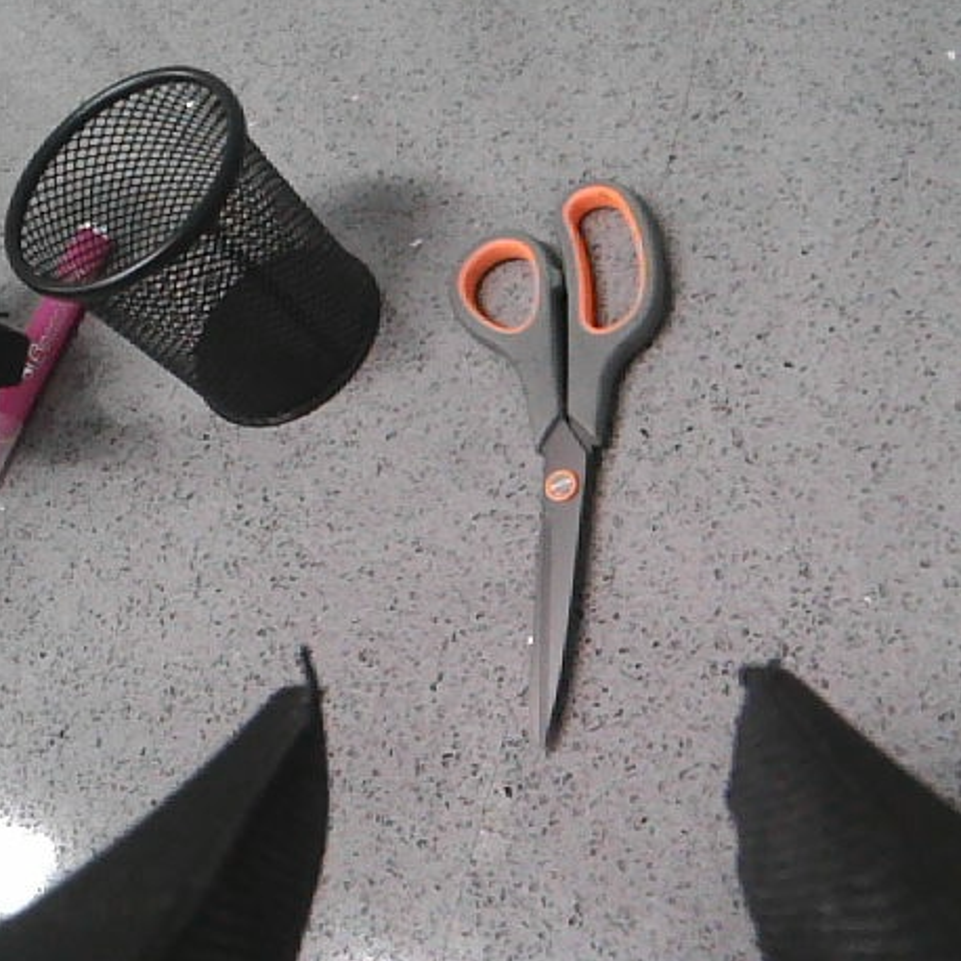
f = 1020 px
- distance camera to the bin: 31.2 cm.
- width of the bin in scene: 7.5 cm.
